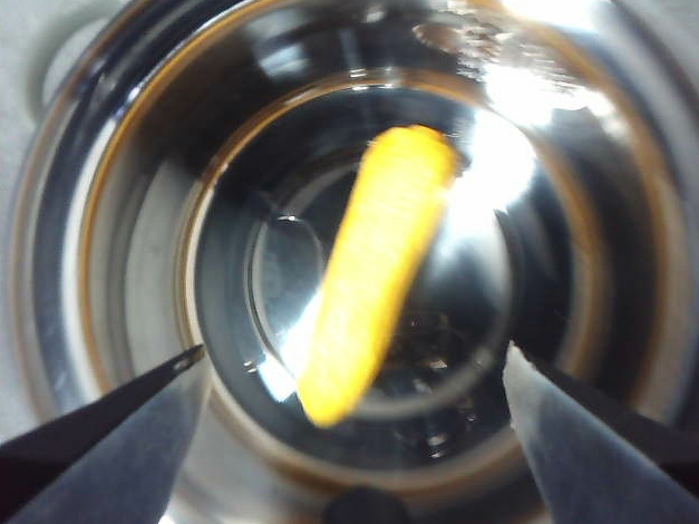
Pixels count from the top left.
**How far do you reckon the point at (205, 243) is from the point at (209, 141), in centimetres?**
It's about 5.2 cm.

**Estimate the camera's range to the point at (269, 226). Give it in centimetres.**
27.1 cm from the camera.

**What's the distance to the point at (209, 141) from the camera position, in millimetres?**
Looks like 240 mm.

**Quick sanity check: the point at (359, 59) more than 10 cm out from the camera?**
Yes

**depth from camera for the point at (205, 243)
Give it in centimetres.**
Its depth is about 25.8 cm.

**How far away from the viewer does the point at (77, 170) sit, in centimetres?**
It's about 18.5 cm away.

